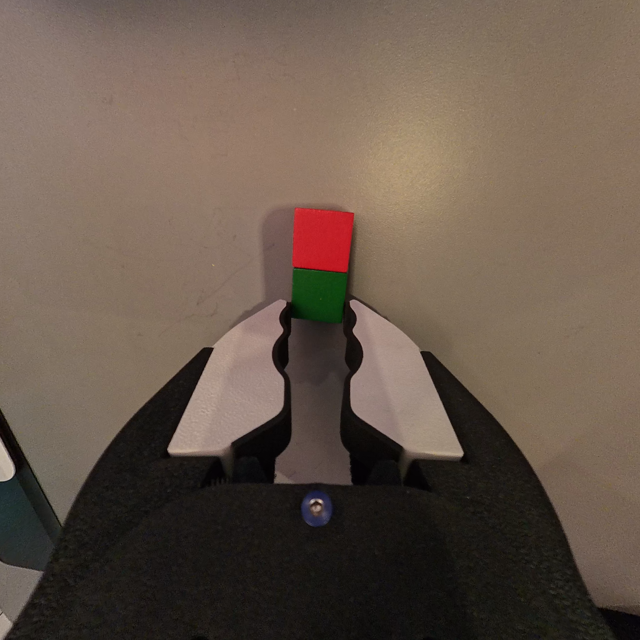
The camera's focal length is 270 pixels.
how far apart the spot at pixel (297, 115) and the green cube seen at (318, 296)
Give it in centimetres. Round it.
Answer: Close to 8 centimetres.
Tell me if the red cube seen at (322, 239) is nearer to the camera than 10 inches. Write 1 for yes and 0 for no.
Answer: 1
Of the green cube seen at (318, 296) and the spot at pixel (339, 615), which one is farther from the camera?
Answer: It would be the green cube seen at (318, 296).
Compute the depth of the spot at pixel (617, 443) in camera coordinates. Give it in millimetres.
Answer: Around 162 millimetres.
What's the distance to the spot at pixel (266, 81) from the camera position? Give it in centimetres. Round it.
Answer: 12 centimetres, roughly.
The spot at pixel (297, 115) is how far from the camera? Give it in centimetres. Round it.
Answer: About 12 centimetres from the camera.
